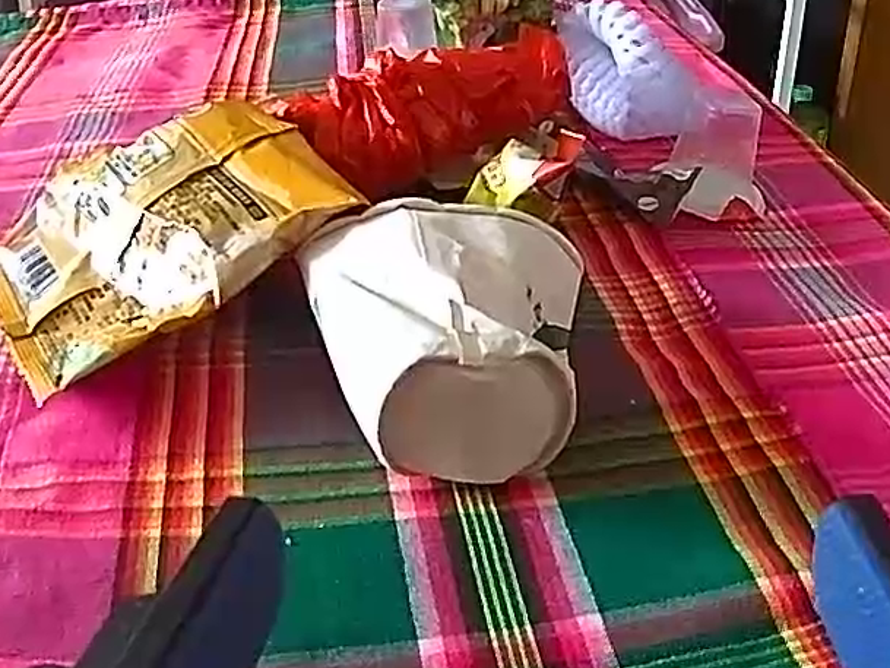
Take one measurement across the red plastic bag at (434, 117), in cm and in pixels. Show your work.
Real size ≈ 4.4 cm
Edges: (407, 58), (457, 165)
Size in the image = √((457 − 407)² + (165 − 58)²) = 118 px
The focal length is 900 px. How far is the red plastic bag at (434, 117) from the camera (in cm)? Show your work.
Depth = focal length × real size ÷ size in the image = 900 × 4.4 ÷ 118 = 33.6 cm
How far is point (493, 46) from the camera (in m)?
0.38
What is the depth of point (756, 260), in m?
0.31
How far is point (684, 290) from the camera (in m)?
0.29
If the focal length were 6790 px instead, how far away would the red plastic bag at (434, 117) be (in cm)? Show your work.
Depth = focal length × real size ÷ size in the image = 6790 × 4.4 ÷ 118 = 253.2 cm
